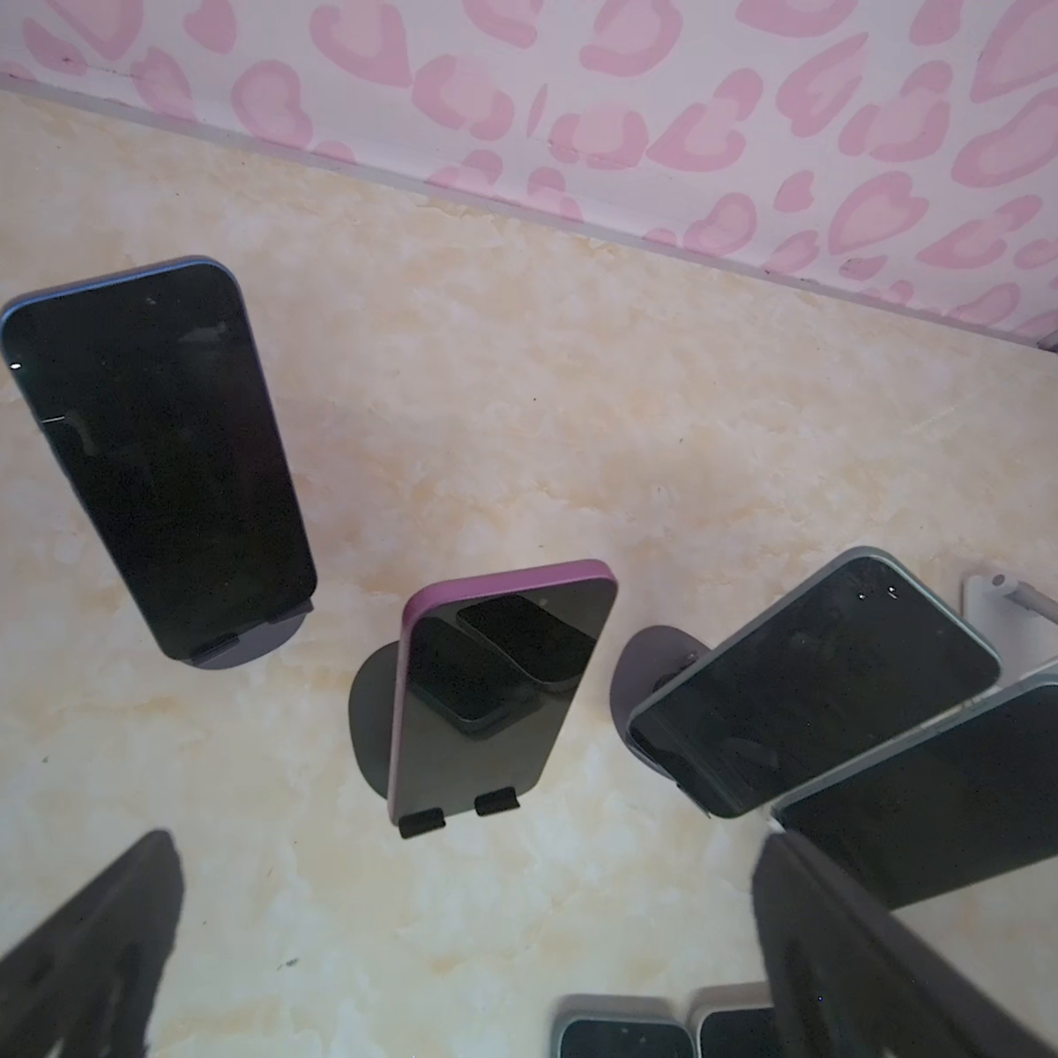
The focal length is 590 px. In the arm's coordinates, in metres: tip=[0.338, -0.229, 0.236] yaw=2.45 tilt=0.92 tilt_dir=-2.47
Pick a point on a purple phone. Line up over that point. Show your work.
Purple phone: at (502, 686)
Spot straight below the gripper: (340, 833)
Error right in the image ≈ 0.042 m
Error up in the image ≈ 0.046 m
Image right, in the arm's axes = (cos(yaw), sin(yaw)) = (cos(2.45), sin(2.45)) = (-0.770, 0.638)
Image up, in the arm's axes = (-sin(yaw), cos(yaw)) = (-0.638, -0.770)
Move = error right × image right + error up × image up = 0.042 × (-0.770, 0.638) + 0.046 × (-0.638, -0.770) = (-0.062, -0.009) m
Target = tip + move = (0.338, -0.229) + (-0.062, -0.009) = (0.276, -0.238) m
Length of the move = √((-0.062)² + (-0.009)²) = 0.063 m
Already lined up (within 0.02 m)? 0.063 ≥ 0.02, so no
